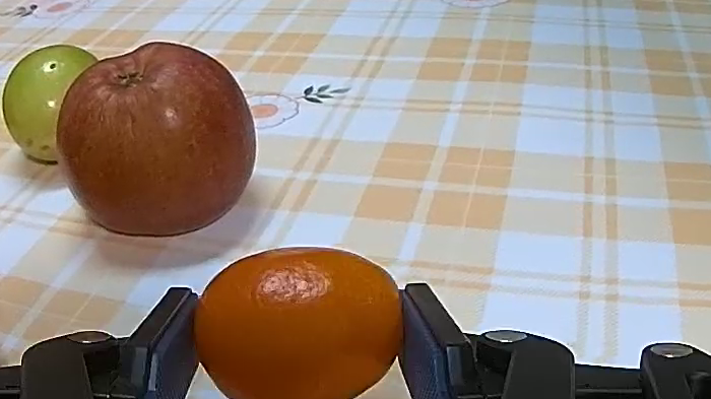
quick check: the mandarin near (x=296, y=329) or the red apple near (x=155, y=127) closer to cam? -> the mandarin
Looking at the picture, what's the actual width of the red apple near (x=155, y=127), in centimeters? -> 6 cm
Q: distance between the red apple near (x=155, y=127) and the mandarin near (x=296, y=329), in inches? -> 4 in
